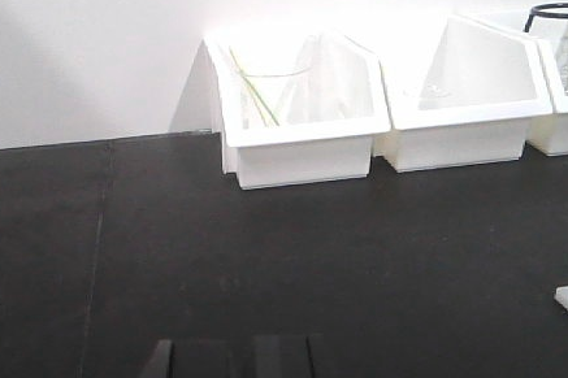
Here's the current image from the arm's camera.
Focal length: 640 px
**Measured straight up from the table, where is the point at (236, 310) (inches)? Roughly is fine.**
0

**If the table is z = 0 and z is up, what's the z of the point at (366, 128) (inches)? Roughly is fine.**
2

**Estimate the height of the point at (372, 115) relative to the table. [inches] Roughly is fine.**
3

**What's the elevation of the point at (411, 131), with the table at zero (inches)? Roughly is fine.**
2

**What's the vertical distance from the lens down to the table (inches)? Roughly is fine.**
10

